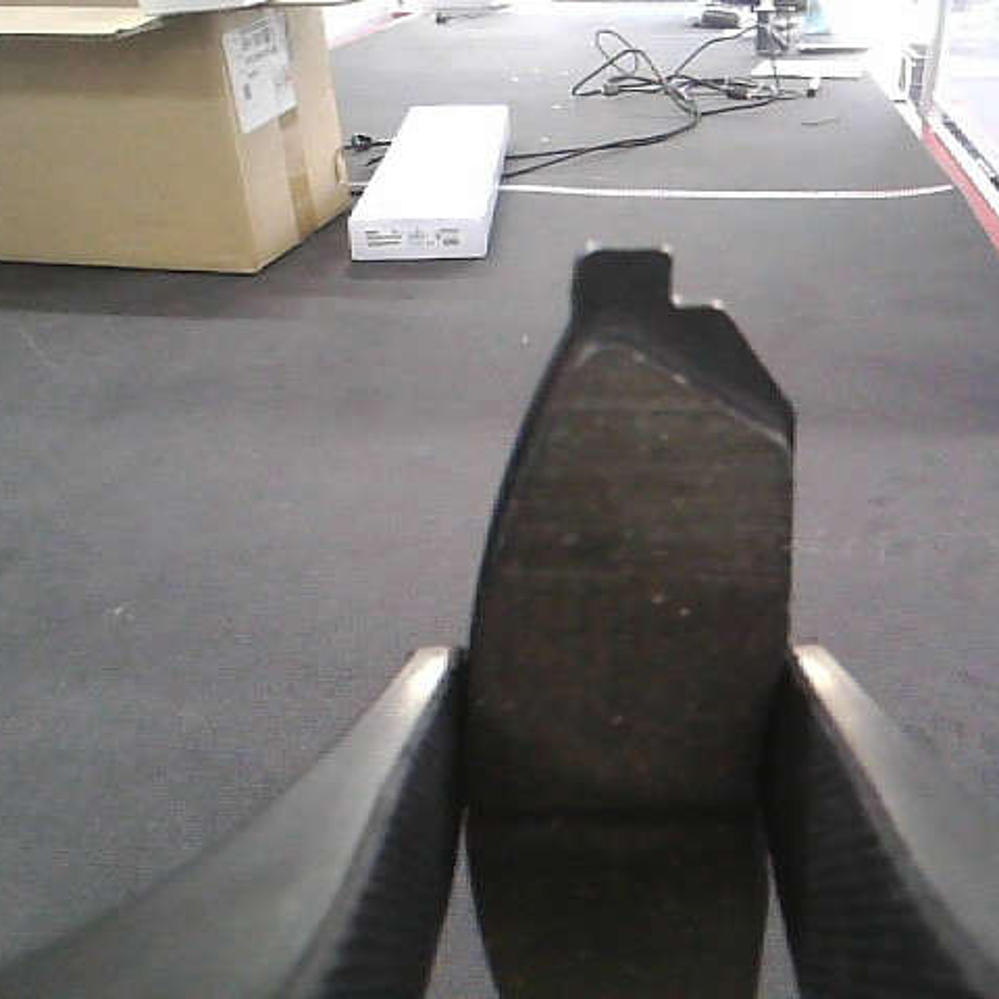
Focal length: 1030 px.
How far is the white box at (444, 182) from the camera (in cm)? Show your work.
Physical size ≈ 14.4 cm
Opposite edges: (369, 182), (498, 182)
Apparent size = 498 − 369 = 129 px
Depth = focal length × physical size / apparent size = 1030 × 14.4 / 129 = 115.0 cm
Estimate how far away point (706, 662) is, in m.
0.118
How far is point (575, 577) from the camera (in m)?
0.116
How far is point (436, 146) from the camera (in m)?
1.283
